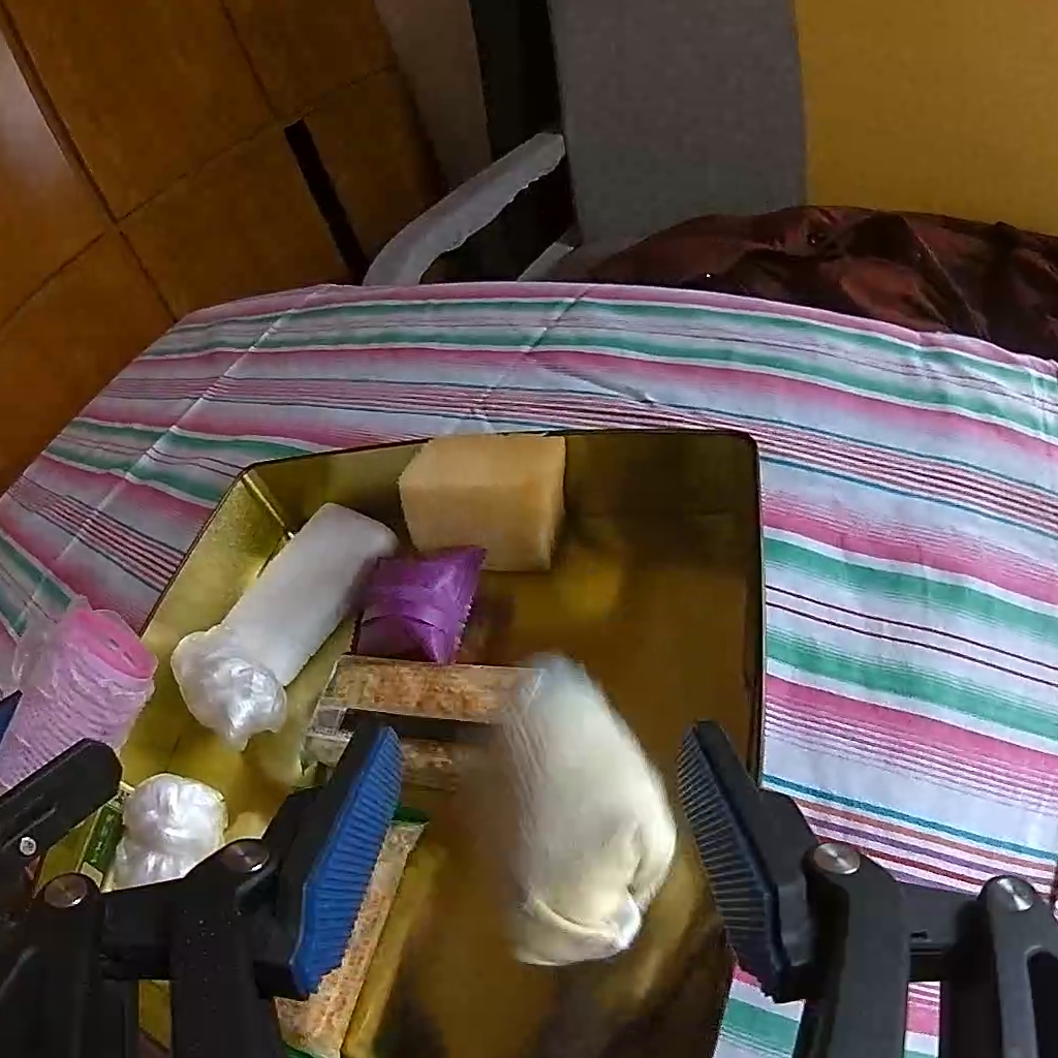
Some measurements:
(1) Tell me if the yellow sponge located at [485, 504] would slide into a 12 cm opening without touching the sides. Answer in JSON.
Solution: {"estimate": true}
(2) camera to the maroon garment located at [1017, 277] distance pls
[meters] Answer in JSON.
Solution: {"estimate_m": 0.454}
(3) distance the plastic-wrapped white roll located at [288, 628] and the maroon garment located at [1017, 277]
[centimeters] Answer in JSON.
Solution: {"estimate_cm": 69.6}
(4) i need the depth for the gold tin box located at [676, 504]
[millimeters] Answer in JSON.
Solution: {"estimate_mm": 272}
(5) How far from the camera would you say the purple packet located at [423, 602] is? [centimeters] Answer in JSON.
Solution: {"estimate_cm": 25.3}
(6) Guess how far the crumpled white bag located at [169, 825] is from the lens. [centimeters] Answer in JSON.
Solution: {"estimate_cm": 19.7}
